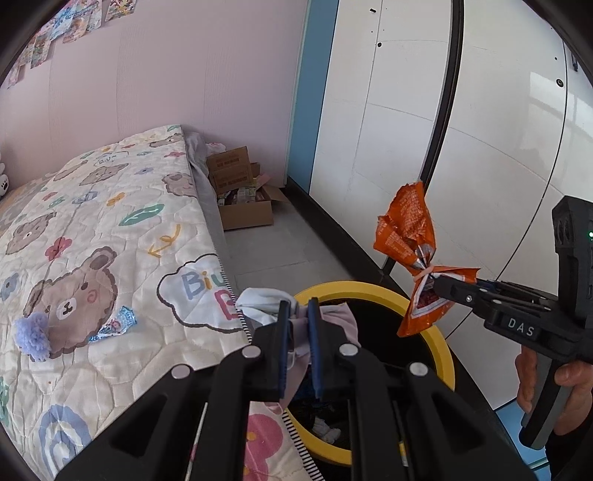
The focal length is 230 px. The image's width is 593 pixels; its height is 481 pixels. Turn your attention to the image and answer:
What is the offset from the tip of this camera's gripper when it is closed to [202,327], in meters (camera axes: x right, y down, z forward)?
(-0.107, 0.052, 0.104)

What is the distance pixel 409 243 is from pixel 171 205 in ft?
1.49

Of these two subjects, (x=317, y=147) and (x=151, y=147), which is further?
(x=317, y=147)

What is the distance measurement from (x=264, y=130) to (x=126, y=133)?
96.7cm

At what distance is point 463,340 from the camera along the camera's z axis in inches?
22.83

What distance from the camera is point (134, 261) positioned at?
29.1 cm

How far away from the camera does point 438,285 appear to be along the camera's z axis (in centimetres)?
17.1

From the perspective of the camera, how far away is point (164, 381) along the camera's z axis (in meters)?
0.06

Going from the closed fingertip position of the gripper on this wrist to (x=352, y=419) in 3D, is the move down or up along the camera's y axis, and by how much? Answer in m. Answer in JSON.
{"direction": "down", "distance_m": 0.017}

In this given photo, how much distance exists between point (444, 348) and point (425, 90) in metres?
0.77

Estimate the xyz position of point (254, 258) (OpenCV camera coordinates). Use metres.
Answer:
(-0.226, 0.035, 1.209)

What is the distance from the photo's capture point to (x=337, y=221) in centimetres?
119.7

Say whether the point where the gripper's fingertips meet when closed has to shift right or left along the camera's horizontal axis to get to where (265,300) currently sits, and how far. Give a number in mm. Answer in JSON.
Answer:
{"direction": "left", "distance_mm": 18}

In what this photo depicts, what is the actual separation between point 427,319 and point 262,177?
1598mm

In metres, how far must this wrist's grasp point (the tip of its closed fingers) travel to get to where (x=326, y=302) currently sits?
0.22

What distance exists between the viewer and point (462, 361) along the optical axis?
0.58 metres

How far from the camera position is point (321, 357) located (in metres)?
0.08

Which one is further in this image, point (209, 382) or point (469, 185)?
point (469, 185)

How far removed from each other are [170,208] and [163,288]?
8.98 inches

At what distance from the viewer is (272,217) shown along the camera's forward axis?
1459 millimetres

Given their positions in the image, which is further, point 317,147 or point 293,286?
point 317,147

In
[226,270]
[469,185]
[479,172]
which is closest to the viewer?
[226,270]

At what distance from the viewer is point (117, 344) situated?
18.3 cm

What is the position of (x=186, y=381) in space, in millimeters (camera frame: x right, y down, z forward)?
(-37, 44, 61)

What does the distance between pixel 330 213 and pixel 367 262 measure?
37.7 cm

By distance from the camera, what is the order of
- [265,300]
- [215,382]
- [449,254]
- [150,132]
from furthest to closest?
[150,132] → [449,254] → [265,300] → [215,382]

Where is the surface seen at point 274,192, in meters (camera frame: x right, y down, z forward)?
(-0.161, -0.426, 1.590)
